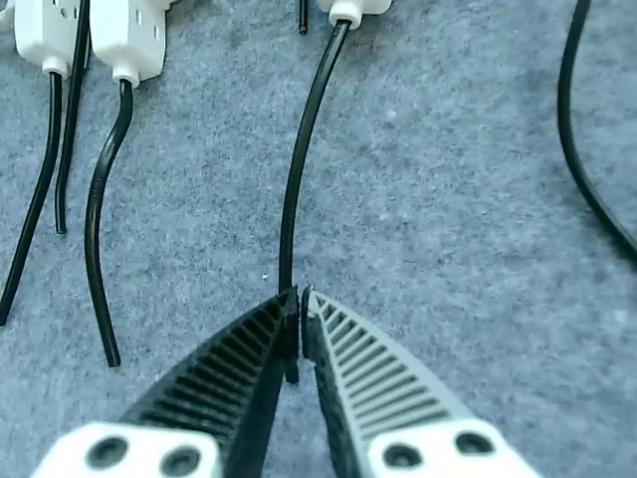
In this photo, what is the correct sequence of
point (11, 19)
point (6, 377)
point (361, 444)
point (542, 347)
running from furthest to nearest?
point (11, 19), point (6, 377), point (542, 347), point (361, 444)

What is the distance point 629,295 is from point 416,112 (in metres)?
0.084

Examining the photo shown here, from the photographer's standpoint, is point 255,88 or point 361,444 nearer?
point 361,444

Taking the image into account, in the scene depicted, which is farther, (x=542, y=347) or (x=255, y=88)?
(x=255, y=88)

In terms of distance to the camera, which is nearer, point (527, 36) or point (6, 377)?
point (527, 36)

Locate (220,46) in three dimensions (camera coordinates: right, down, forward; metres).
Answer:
(-0.042, -0.084, 0.196)

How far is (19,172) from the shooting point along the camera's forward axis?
234 mm

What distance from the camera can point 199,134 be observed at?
0.191 metres

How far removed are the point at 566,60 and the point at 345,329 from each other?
0.351ft

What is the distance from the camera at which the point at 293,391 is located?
15.2 centimetres

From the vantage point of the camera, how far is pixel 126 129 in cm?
19.4

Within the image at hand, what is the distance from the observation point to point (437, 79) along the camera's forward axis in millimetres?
154

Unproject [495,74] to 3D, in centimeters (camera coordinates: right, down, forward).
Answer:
(5.7, -5.3, 14.6)

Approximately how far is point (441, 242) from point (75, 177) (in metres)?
0.175

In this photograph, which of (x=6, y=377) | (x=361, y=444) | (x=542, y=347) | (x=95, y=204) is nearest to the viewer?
(x=361, y=444)

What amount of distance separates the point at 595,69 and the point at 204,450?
0.478ft

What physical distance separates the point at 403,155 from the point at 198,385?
100 mm

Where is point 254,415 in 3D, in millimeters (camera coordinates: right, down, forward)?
(-13, 36, 91)

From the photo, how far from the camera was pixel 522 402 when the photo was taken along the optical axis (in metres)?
0.126

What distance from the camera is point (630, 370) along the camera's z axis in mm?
117

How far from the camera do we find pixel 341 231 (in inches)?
6.17

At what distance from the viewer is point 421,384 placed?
91 mm

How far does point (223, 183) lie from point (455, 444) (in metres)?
0.135
